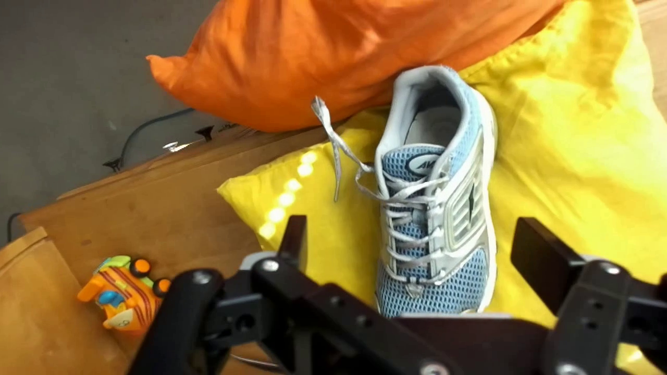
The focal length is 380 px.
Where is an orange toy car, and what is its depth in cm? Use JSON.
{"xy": [121, 289], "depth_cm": 52.3}
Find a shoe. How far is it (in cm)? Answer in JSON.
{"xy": [436, 147], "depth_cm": 30.0}
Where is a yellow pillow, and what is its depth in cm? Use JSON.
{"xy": [566, 82], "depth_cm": 33.8}
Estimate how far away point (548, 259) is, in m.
0.132
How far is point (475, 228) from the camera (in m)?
0.306
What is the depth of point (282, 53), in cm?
31.2
